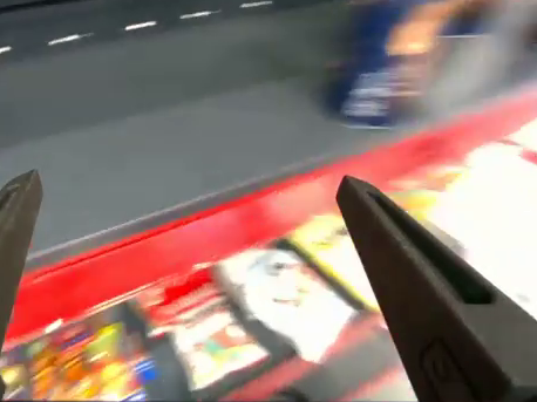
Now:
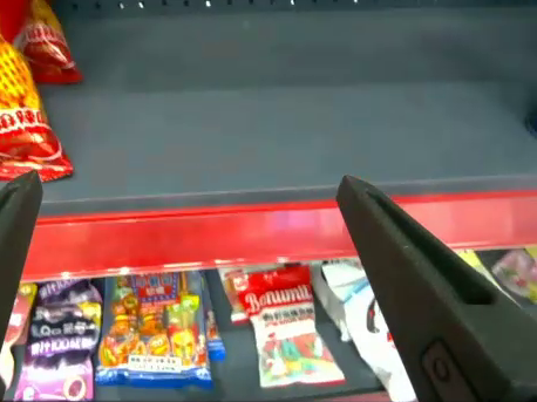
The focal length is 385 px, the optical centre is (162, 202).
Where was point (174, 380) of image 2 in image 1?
out of view
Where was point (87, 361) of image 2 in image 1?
out of view
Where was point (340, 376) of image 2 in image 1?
[264, 353]
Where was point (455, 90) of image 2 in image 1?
[269, 87]
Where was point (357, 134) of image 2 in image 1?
[197, 145]
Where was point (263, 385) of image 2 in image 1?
[193, 388]
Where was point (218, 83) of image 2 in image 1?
[65, 125]
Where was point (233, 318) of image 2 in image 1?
[154, 333]
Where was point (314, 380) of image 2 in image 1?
[239, 365]
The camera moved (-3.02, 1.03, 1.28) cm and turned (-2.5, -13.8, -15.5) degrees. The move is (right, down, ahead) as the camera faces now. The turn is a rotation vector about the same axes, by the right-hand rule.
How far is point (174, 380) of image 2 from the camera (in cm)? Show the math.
In image 1: out of view, so can't triangulate
Depth ≈ 50.9 cm
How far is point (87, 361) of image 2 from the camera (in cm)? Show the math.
In image 1: out of view, so can't triangulate
Depth ≈ 53.6 cm
